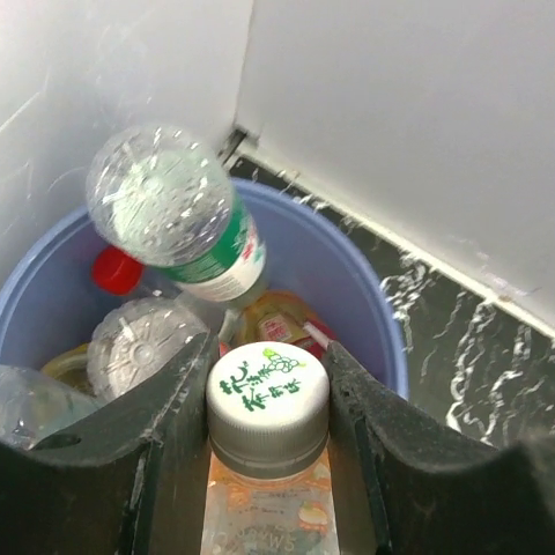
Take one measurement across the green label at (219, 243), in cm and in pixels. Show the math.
Real size ≈ 5.2 cm
Edge pixels: (179, 281), (249, 216)
Size in the image = sqrt((249 - 179)^2 + (281 - 216)^2) = 96 px
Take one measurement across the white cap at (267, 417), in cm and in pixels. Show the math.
Real size ≈ 3.2 cm
Edge pixels: (267, 342), (267, 478)
Size in the image = 478 - 342 = 136 px
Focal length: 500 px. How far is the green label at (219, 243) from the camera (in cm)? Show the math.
Depth = focal length * real size / size in the image = 500 * 5.2 / 96 = 27.1 cm
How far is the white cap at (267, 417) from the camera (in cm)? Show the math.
Depth = focal length * real size / size in the image = 500 * 3.2 / 136 = 11.8 cm
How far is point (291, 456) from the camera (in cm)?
11.6
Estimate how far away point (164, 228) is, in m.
0.227
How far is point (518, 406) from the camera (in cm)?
61.4
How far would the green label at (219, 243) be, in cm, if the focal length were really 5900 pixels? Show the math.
Depth = focal length * real size / size in the image = 5900 * 5.2 / 96 = 319.6 cm
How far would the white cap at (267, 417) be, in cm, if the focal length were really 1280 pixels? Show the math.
Depth = focal length * real size / size in the image = 1280 * 3.2 / 136 = 30.1 cm
